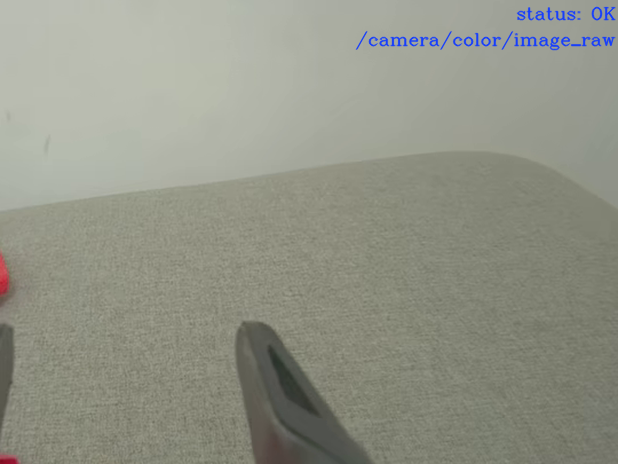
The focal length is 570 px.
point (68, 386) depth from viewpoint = 24.5 centimetres
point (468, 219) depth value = 40.7 centimetres
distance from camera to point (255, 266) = 34.0 centimetres
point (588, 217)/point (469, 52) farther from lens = Point (469, 52)
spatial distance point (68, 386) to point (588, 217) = 34.9 centimetres
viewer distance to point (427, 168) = 48.6 centimetres
